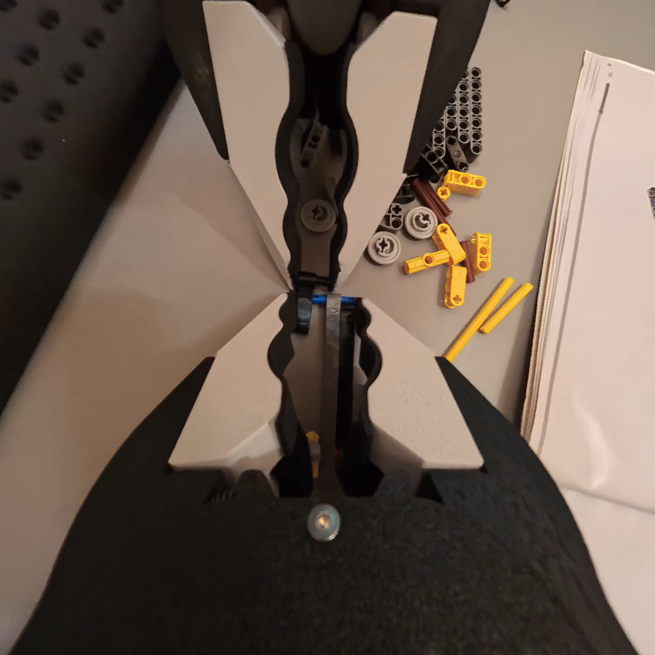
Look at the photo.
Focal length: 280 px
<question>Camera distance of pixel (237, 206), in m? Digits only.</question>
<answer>0.157</answer>
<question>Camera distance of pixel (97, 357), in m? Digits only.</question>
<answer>0.145</answer>
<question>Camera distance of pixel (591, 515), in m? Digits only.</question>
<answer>0.144</answer>
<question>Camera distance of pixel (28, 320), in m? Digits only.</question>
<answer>0.136</answer>
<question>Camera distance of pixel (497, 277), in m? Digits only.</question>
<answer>0.161</answer>
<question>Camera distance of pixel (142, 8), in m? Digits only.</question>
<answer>0.144</answer>
